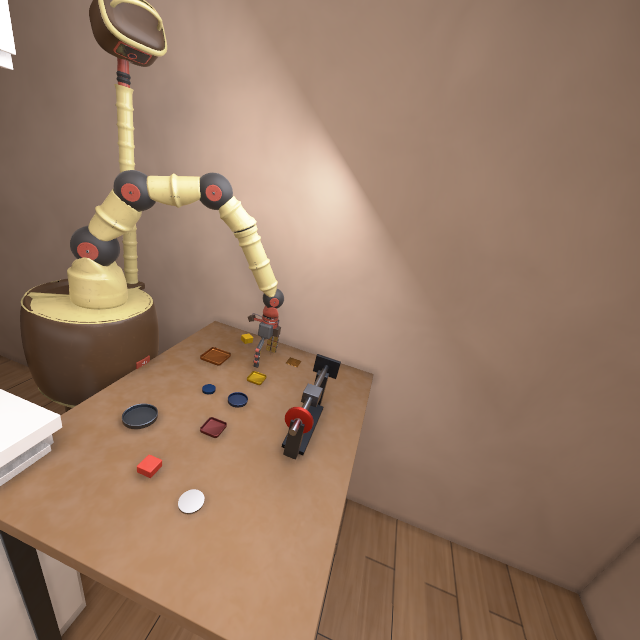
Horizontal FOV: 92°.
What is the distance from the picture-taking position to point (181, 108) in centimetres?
119.2

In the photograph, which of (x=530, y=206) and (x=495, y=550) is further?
(x=495, y=550)

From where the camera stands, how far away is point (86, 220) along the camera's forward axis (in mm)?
1504

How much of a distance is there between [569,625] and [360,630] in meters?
0.970

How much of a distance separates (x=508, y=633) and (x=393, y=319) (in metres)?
1.399

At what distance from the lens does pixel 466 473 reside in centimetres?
142.4

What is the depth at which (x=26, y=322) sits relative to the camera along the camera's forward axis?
92.9cm

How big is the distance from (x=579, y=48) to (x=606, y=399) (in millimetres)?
1137

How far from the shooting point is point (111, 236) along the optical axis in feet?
3.068

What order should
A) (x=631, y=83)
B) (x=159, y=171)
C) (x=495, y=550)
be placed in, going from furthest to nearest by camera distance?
(x=495, y=550) > (x=159, y=171) > (x=631, y=83)

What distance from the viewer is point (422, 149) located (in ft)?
3.367

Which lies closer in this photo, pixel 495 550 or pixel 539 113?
pixel 539 113

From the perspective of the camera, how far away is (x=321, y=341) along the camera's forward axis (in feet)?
4.549

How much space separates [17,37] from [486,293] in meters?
2.142

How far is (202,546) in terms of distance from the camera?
638mm

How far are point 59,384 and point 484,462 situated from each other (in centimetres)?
166.7

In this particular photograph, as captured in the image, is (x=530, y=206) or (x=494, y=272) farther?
(x=494, y=272)

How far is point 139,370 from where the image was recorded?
1074 millimetres

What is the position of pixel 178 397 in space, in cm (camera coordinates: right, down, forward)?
(-45.7, 25.1, 99.9)

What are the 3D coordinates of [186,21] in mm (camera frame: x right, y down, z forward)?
(-468, -1046, 1082)

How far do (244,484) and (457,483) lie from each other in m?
1.136

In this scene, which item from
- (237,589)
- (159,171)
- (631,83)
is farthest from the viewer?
(159,171)

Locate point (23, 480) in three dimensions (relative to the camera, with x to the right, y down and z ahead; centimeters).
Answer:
(-65.2, 35.3, 67.9)
